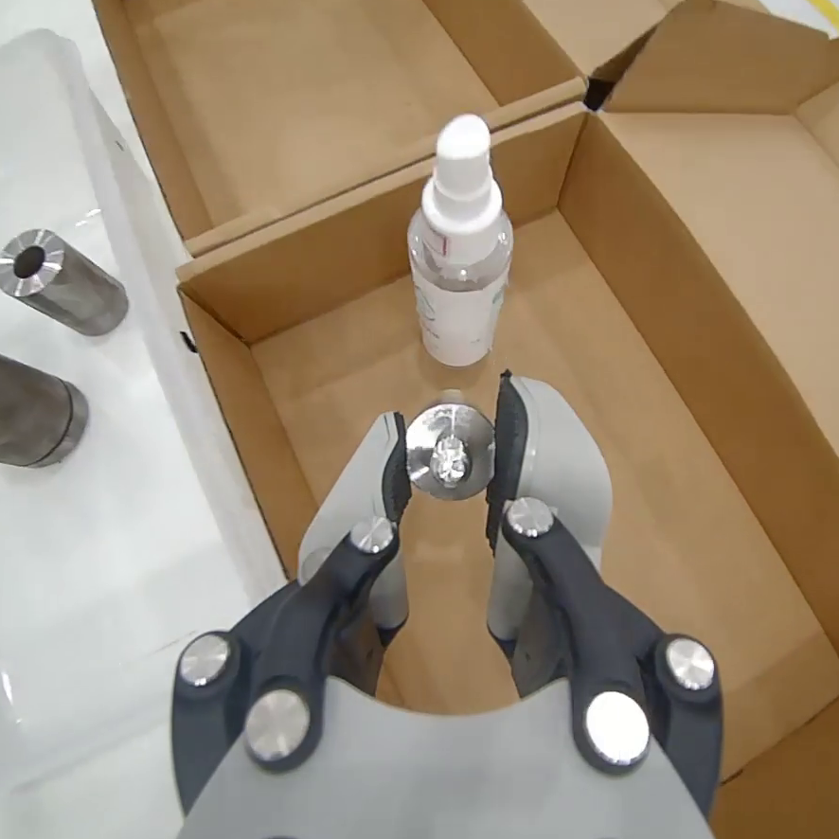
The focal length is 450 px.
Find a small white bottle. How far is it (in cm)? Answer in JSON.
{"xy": [459, 236], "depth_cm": 14.5}
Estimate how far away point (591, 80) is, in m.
0.22
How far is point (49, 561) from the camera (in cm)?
22.5
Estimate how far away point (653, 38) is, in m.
0.19
